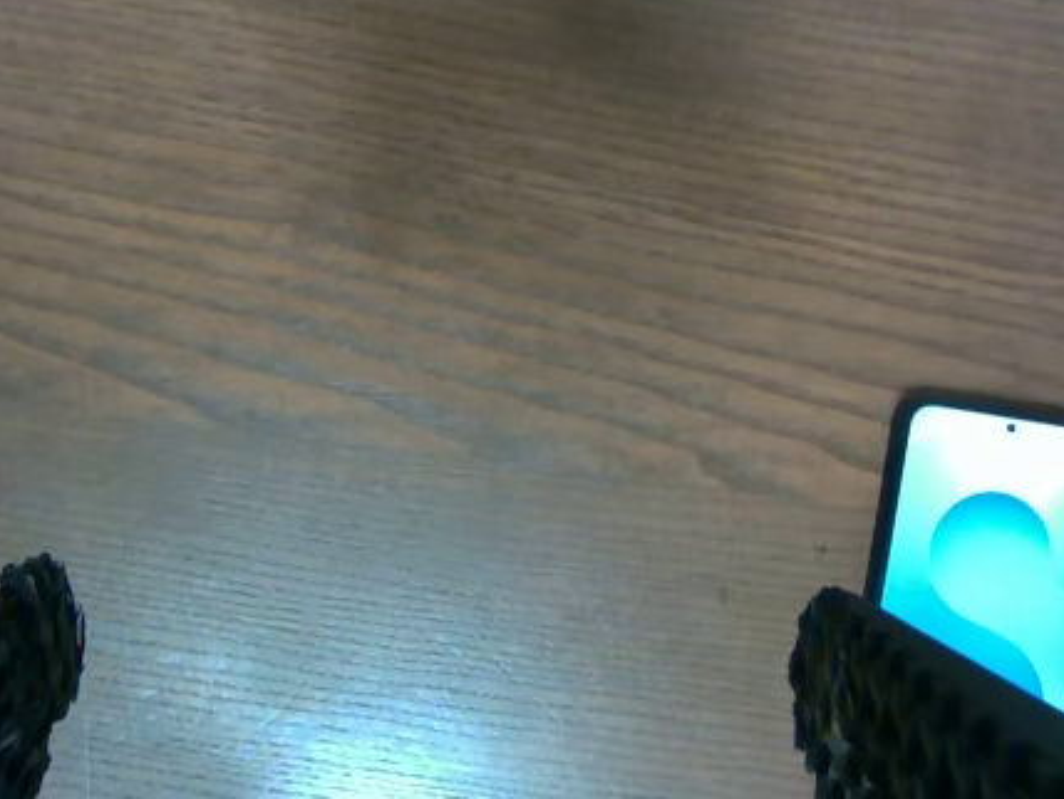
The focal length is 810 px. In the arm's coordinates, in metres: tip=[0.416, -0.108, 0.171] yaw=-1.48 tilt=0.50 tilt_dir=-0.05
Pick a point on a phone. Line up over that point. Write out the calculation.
Phone: at (998, 462)
Going straight down, the gripper lands at: (395, 471)
Gap right in the image ≈ 0.206 m
Gap up in the image ≈ 0.005 m
Image right, in the arm's axes = (cos(yaw), sin(yaw)) = (cos(-1.48), sin(-1.48)) = (0.091, -0.996)
Image up, in the arm's axes = (-sin(yaw), cos(yaw)) = (0.996, 0.091)
Move = gap right × image right + gap up × image up = 0.206 × (0.091, -0.996) + 0.005 × (0.996, 0.091) = (0.024, -0.205) m
Target = tip + move = (0.416, -0.108) + (0.024, -0.205) = (0.440, -0.313) m
Length of the move = √(0.024² + (-0.205)²) = 0.206 m
Already lined up (within 0.02 m)? 0.206 ≥ 0.02, so no
